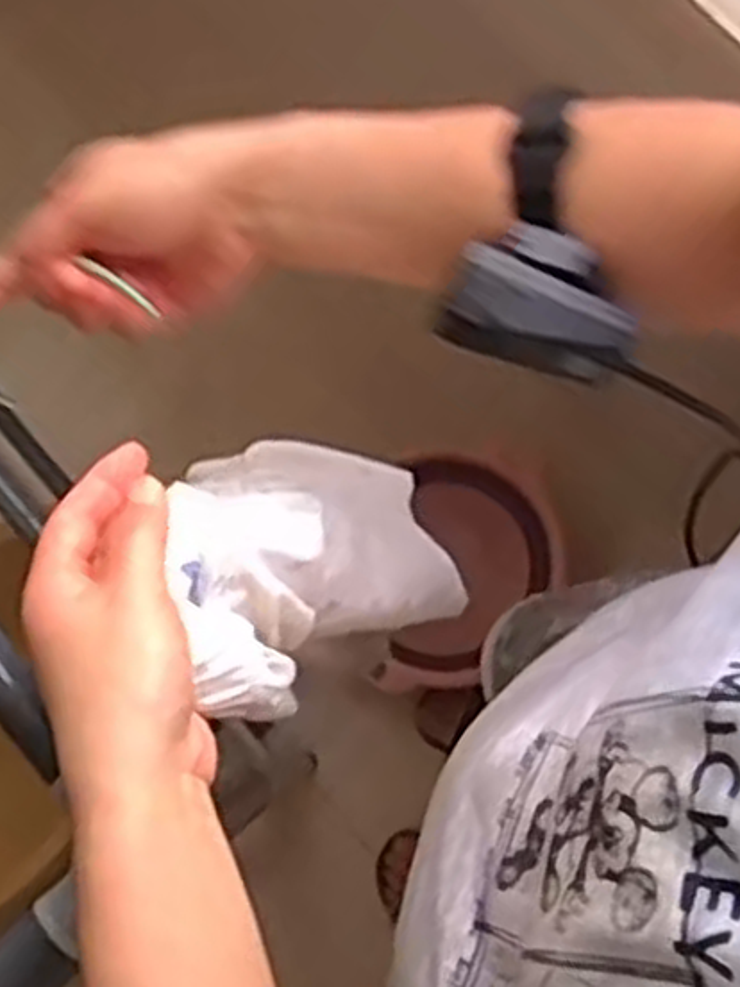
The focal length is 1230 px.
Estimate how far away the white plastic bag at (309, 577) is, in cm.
56.6
